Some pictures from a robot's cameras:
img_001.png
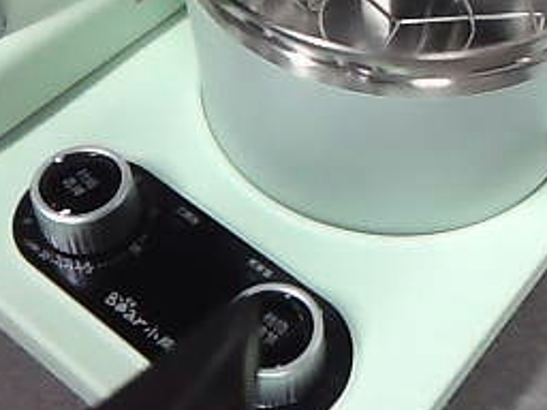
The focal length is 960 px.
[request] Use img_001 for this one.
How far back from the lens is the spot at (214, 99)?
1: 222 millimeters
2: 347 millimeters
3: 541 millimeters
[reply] 2
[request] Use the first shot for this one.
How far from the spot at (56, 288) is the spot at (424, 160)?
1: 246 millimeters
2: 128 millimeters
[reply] 2
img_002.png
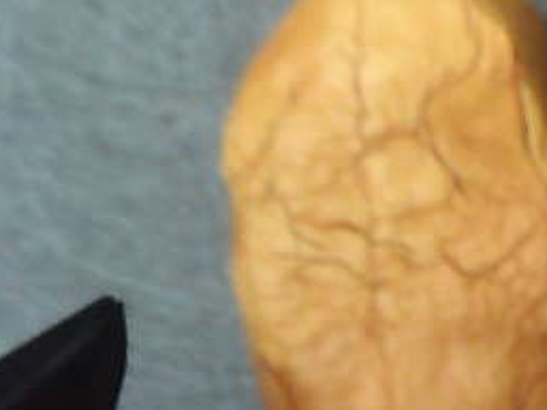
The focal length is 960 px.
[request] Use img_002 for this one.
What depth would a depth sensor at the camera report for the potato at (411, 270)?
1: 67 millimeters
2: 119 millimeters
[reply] 2
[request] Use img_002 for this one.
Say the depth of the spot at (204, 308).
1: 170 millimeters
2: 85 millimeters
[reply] 1
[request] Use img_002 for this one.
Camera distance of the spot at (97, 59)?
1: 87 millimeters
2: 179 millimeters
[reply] 2
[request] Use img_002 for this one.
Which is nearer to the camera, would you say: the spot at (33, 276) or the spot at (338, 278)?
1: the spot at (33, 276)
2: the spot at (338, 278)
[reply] 2
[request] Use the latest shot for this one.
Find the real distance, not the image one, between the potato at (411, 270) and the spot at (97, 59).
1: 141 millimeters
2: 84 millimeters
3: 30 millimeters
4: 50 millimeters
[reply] 2
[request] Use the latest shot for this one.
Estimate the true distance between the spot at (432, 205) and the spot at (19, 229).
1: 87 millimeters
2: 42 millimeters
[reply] 1
